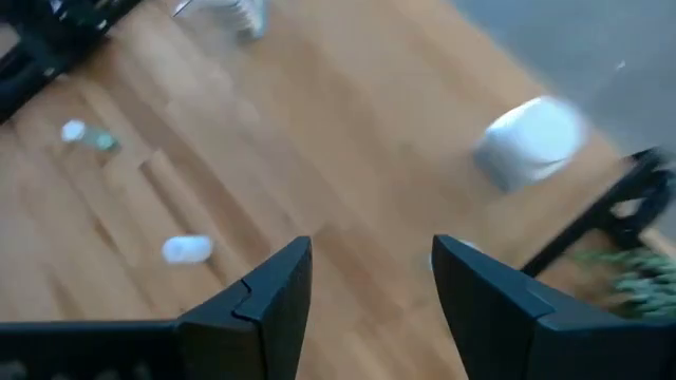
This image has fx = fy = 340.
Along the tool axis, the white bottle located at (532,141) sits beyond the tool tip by 4.2 in.
